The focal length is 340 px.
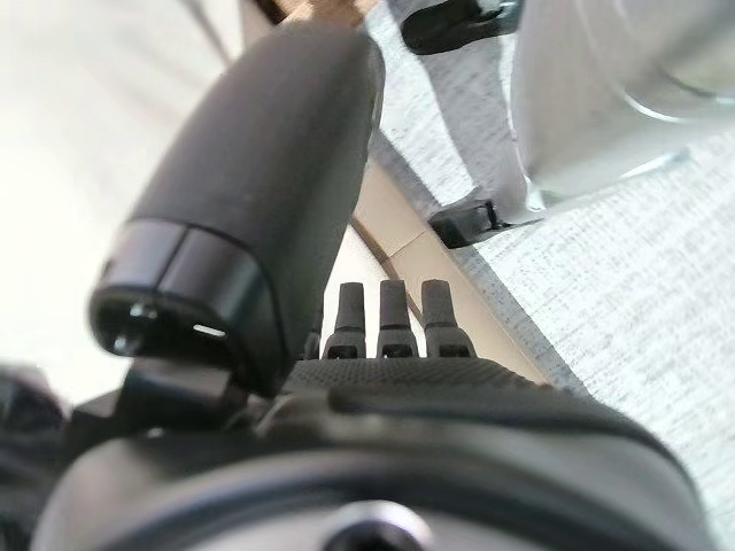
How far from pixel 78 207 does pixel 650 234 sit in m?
0.715

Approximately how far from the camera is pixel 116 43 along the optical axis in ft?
1.037

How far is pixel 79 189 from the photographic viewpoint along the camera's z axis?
27.8 centimetres

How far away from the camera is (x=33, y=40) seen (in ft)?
0.993

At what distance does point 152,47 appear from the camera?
12.95 inches

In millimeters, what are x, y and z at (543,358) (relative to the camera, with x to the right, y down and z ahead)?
(341, 144, 588)

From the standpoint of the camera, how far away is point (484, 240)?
0.581m

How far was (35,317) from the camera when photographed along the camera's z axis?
0.270 metres

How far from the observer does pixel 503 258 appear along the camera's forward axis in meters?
0.579

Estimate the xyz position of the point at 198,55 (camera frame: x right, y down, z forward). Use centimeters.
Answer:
(-14.3, -21.9, 35.3)

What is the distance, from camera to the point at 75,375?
0.261 m

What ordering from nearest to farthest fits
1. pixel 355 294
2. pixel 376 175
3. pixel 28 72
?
pixel 355 294 < pixel 28 72 < pixel 376 175

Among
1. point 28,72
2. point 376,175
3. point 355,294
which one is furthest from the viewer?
point 376,175

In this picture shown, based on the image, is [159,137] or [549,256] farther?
[549,256]

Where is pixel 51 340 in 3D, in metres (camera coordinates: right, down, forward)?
(-0.222, 0.052, 0.267)

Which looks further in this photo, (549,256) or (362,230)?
(549,256)

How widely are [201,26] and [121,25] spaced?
80 mm

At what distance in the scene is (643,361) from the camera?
55.2 centimetres

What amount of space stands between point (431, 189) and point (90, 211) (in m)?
0.534

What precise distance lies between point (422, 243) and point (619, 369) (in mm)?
418

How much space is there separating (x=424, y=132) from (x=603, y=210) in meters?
0.314

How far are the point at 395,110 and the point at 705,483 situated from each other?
32.80 inches

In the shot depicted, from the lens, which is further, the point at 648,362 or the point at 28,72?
the point at 648,362
